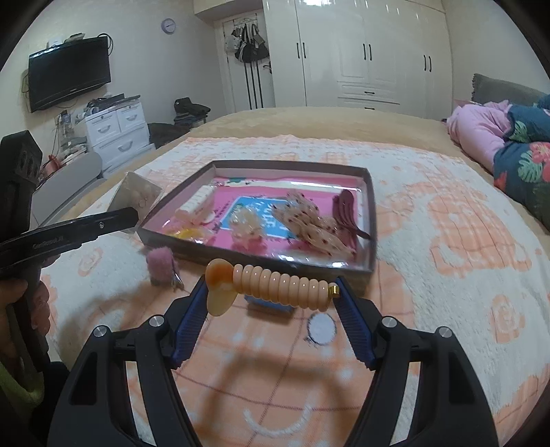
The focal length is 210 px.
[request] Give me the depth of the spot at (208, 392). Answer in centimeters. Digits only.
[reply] 11.8
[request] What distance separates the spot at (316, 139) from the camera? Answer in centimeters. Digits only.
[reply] 58.7
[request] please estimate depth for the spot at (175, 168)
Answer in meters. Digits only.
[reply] 0.519
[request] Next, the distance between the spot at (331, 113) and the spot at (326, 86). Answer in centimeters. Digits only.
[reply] 147.0
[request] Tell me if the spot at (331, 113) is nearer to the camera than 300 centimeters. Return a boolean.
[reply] true
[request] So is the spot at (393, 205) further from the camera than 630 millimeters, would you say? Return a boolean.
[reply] false
